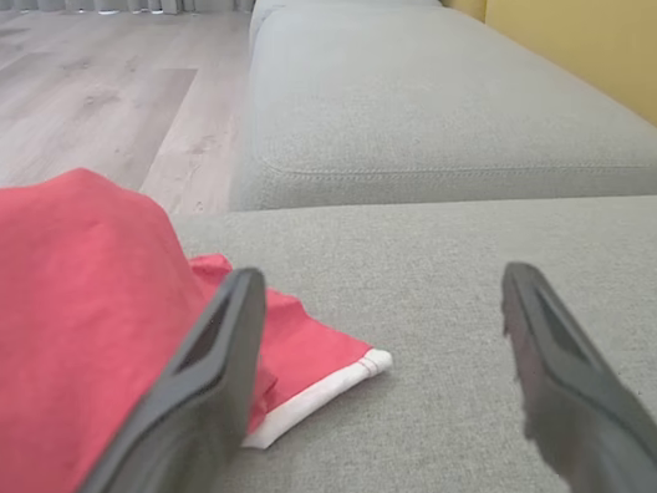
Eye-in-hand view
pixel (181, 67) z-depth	93.9 inches.
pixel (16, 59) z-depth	99.1 inches.
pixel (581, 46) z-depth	41.6 inches.
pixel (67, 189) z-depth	9.6 inches.
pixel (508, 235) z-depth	16.8 inches.
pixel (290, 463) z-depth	10.2 inches.
